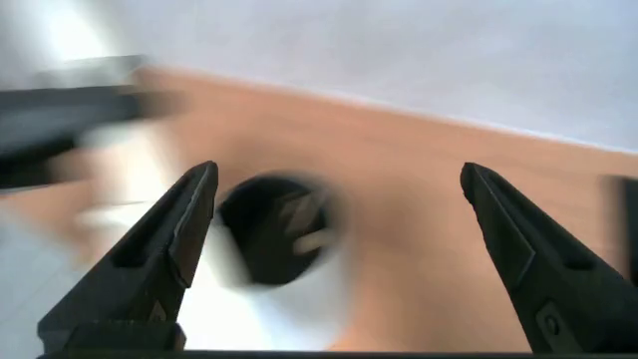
Q: What distance is the spot at x=462, y=63 from the camera at?
A: 30.6 centimeters
B: 140.5 centimeters
C: 65.6 centimeters
A: C
Q: Distance of the holder near x=274, y=234 from the lens?
A: 23.4 centimeters
B: 71.0 centimeters
C: 49.0 centimeters
D: 33.9 centimeters
A: D
Q: How much larger is the depth of the spot at x=331, y=67 than that of the spot at x=549, y=108?
A: 16.8 centimeters
B: 26.3 centimeters
A: A
